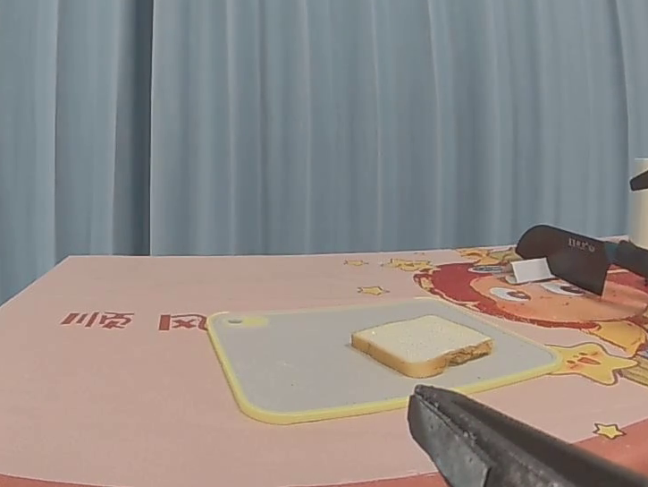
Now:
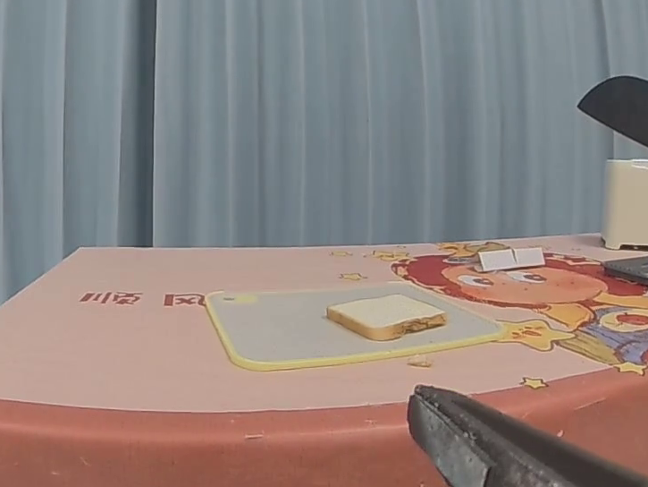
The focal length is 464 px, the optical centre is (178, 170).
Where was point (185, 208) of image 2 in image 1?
[184, 210]
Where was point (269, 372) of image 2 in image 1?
[288, 424]
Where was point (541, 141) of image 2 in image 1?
[555, 140]
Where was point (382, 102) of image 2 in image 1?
[392, 99]
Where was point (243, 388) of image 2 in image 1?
[257, 449]
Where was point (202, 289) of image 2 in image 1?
[203, 309]
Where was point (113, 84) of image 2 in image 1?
[107, 81]
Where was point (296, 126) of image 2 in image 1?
[301, 124]
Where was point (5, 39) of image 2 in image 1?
out of view
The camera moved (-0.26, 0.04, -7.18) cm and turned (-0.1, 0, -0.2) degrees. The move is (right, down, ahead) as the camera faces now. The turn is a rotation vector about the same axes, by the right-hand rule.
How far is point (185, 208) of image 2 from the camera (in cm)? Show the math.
In image 1: (184, 210)
Lens distortion: small
Corrected for the turn = (184, 210) rotated by (0.1, 0, 0.2) degrees = (184, 209)
Parallax in x = 184 - 185 = -1 px, too small to triangulate
Estimated depth: about 131.2 cm
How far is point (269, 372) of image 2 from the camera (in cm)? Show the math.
In image 1: (288, 424)
Lens distortion: too large to triangulate
Estimated depth: about 31.7 cm
